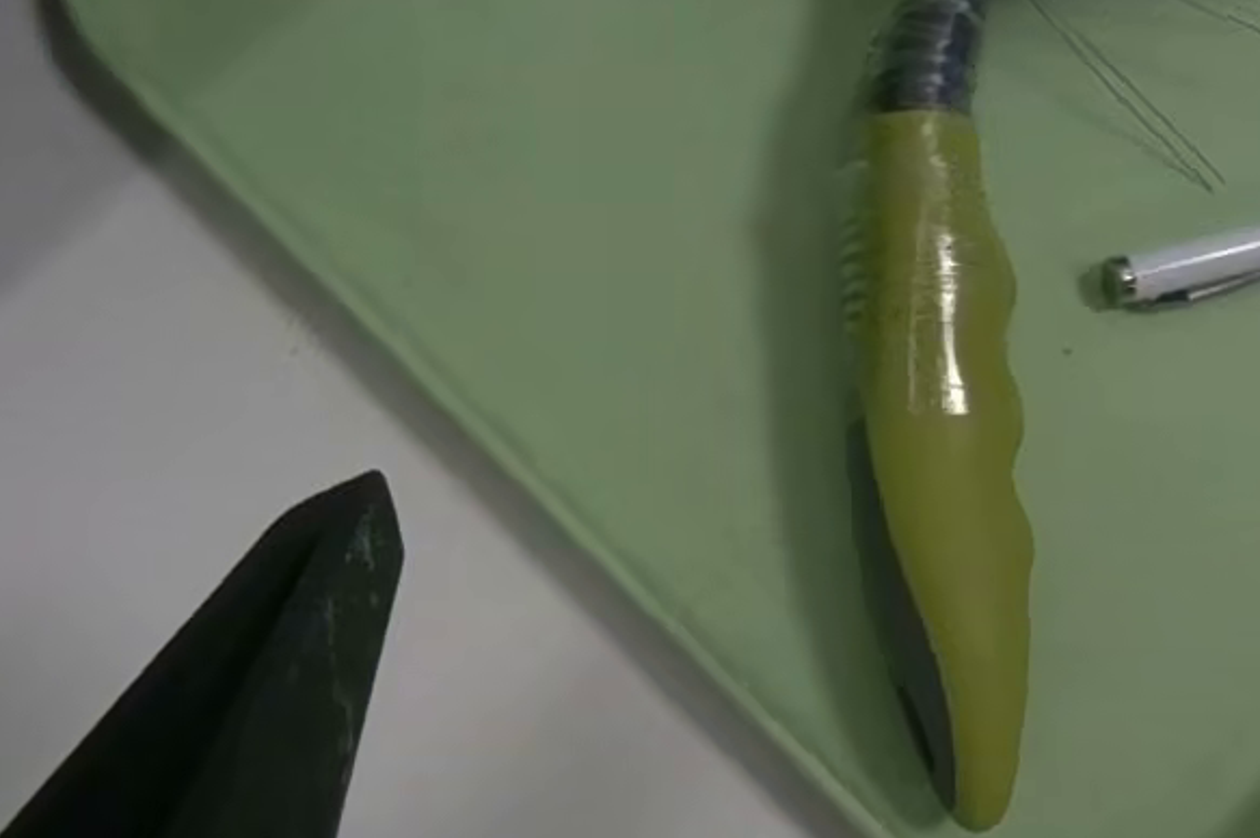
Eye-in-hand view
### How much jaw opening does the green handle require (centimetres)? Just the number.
2.3

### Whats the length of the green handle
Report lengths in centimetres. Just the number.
11.5

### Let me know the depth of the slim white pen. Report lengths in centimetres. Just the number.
25.0

